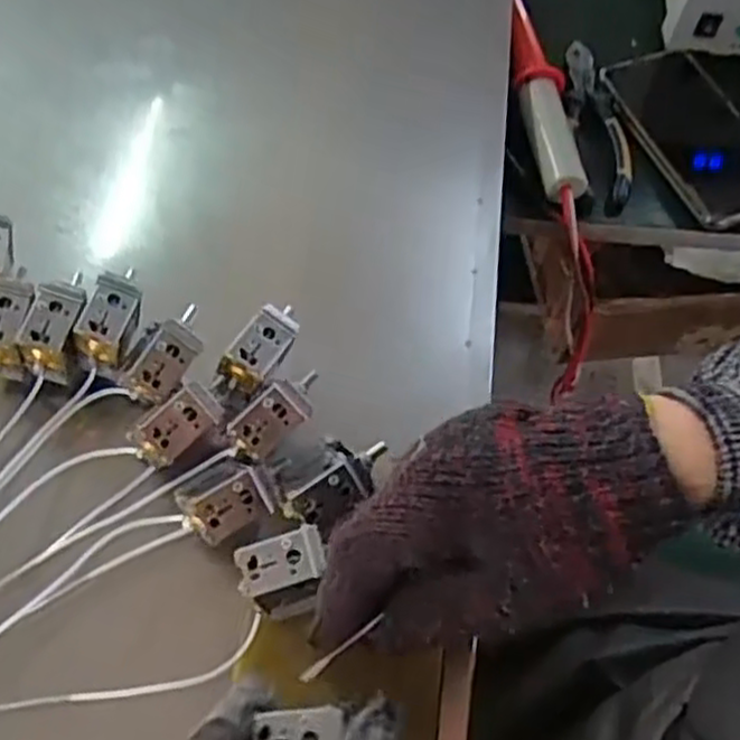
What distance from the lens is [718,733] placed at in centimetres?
27.2

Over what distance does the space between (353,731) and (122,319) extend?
228 mm

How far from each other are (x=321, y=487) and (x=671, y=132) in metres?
0.524

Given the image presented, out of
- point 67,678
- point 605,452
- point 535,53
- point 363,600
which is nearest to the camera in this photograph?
point 605,452

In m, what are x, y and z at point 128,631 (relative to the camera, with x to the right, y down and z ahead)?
(-0.128, 0.138, 0.441)

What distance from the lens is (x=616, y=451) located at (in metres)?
0.305

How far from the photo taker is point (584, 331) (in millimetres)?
701

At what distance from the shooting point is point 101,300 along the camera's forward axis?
0.421 meters

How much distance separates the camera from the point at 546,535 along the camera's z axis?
0.302 meters

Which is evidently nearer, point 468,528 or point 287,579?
point 468,528

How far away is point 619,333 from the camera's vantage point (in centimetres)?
70.4

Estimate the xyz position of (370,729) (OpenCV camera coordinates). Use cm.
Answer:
(0.0, 13.5, 32.0)

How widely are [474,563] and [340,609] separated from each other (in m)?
0.061

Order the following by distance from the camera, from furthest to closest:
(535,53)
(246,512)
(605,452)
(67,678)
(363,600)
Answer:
(535,53) → (67,678) → (246,512) → (363,600) → (605,452)

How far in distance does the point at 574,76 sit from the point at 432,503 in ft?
1.541

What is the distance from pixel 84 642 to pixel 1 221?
22.7 cm

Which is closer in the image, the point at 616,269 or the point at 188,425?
the point at 188,425

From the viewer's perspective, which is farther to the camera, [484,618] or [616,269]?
[616,269]

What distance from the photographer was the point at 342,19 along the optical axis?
0.720 meters

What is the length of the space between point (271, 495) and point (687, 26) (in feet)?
1.690

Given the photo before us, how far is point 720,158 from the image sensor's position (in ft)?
2.590

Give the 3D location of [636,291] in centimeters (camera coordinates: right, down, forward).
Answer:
(22.1, -6.5, 70.6)

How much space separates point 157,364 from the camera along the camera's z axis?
0.412 meters
